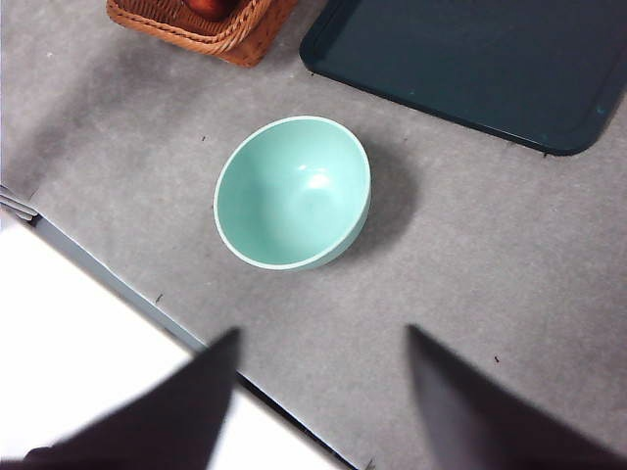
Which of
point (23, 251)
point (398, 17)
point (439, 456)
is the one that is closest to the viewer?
point (439, 456)

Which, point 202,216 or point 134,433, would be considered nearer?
point 134,433

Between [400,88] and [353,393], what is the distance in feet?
0.813

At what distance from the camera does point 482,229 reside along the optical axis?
0.317 m

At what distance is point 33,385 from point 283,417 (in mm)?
244

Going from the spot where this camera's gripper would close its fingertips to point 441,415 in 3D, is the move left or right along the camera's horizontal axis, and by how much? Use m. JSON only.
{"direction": "right", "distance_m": 0.025}

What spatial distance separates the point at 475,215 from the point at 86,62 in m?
0.490

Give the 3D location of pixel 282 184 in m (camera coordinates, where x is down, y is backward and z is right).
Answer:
(-0.041, -0.364, -0.032)

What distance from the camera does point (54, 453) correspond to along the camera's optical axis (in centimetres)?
6.8

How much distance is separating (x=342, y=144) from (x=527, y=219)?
0.464 feet

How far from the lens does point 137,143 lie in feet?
1.508

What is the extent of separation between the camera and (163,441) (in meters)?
0.079

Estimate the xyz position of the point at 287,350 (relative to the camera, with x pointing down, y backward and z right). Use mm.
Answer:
(88, -334, -26)

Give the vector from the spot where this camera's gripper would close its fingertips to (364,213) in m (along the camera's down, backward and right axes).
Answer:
(-0.043, -0.164, 0.027)

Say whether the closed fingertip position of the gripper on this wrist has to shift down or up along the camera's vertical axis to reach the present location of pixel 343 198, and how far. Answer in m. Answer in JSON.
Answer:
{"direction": "up", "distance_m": 0.058}

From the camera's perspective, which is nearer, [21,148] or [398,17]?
[398,17]

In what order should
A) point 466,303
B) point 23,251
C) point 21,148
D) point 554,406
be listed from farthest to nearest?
point 21,148
point 23,251
point 466,303
point 554,406

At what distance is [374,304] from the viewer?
324 millimetres

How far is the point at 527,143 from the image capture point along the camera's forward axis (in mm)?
323

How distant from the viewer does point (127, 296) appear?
402 mm

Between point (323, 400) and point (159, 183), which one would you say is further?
point (159, 183)

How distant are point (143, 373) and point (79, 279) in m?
0.124

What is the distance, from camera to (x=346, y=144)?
32.4cm

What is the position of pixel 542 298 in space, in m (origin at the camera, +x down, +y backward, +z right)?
(0.042, -0.290, 0.144)

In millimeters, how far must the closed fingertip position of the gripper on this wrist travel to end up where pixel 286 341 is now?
221

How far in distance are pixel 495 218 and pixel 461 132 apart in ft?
0.252

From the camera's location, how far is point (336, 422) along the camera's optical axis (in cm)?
30.5
